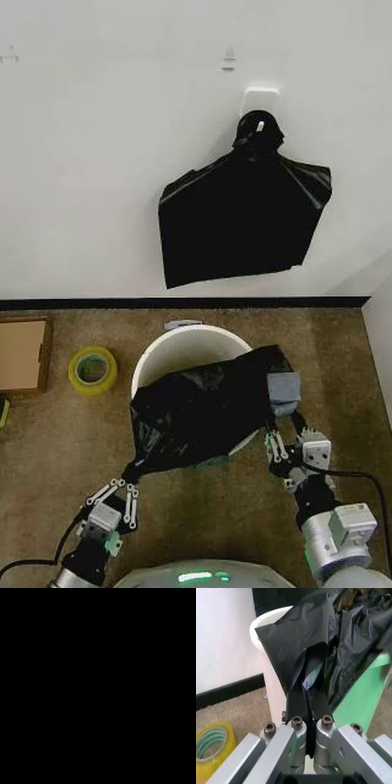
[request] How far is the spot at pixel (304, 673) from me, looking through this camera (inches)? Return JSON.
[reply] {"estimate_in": 4.7}
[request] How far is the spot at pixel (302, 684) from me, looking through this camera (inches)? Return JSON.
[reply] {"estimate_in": 4.7}
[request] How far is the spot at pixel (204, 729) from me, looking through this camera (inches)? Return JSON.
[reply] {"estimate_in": 15.1}
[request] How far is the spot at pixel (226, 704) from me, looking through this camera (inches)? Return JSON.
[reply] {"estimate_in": 20.5}
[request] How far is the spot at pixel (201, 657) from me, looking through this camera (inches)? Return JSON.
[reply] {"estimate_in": 17.6}
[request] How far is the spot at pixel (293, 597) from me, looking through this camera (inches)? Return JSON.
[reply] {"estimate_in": 18.8}
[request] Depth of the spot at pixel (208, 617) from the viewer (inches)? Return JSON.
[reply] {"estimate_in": 16.3}
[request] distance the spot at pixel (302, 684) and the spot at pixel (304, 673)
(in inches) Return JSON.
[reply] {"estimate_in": 0.3}
